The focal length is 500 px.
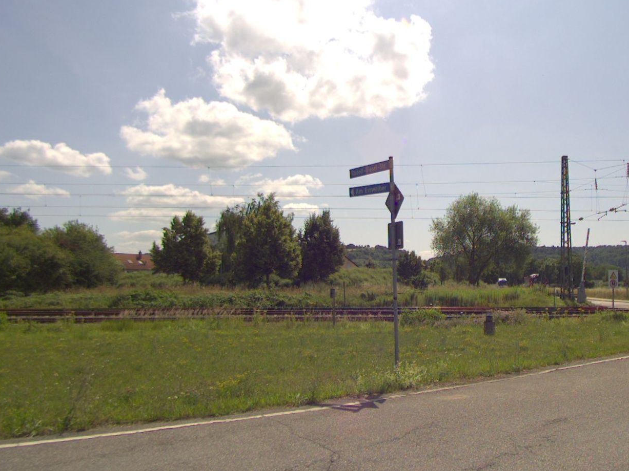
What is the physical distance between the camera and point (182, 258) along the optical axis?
164ft

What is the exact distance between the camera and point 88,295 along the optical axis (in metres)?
38.7

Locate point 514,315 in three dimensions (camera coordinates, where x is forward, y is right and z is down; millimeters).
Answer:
(20650, 8576, 3272)

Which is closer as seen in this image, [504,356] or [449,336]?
[504,356]

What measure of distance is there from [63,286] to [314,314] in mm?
31301

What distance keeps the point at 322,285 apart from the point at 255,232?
10.1 m

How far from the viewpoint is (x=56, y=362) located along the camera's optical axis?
1027 centimetres

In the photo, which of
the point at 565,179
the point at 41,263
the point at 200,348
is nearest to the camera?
the point at 200,348

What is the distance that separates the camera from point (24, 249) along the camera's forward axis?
4708 cm

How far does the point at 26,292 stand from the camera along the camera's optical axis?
41.3m

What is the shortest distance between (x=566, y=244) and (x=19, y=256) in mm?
44565

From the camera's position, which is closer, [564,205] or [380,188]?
[380,188]

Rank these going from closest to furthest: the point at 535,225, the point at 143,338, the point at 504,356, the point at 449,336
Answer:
the point at 504,356 < the point at 449,336 < the point at 143,338 < the point at 535,225

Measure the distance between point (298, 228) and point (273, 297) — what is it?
20.5 m

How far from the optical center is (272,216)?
48.3 m

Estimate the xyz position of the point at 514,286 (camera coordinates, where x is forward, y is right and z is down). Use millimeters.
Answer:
(37208, 15448, 3730)

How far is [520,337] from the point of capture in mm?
13012

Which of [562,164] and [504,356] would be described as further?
[562,164]

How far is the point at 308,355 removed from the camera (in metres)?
11.2

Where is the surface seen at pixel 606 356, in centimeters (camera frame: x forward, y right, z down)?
(903, 566, 225)

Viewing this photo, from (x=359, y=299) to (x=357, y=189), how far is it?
97.7ft

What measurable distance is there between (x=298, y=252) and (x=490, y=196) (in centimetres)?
2747

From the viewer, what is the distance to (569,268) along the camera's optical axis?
37.2m
